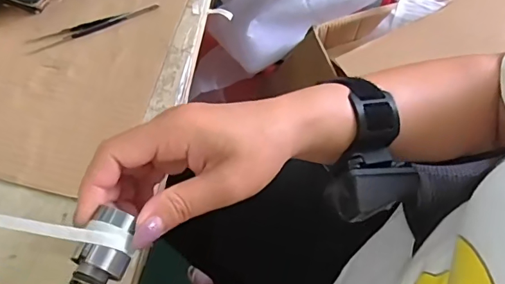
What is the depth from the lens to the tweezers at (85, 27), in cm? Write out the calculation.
Edges: (34, 43), (156, 4)
Real size across the view ≈ 12.9 cm
Apparent size = √((156 − 34)² + (43 − 4)²) = 128 px
Focal length ≈ 450 px
Distance = focal length × real size ÷ apparent size = 450 × 12.9 ÷ 128 = 45.4 cm
